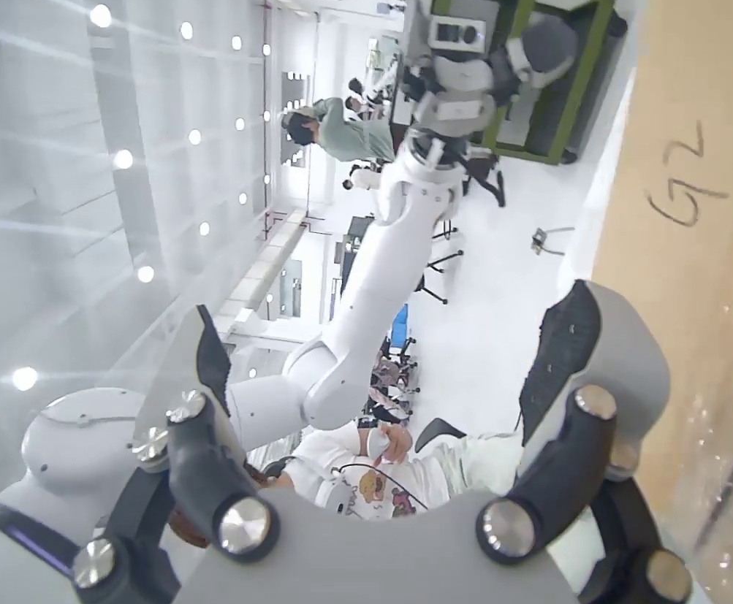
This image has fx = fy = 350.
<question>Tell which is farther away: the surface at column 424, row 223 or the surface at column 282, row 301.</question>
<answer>The surface at column 282, row 301.</answer>
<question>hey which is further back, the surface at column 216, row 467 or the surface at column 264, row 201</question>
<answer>The surface at column 264, row 201.</answer>
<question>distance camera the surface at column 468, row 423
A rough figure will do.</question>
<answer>2.3 m.</answer>
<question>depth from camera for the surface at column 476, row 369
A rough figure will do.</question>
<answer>2.4 m.</answer>
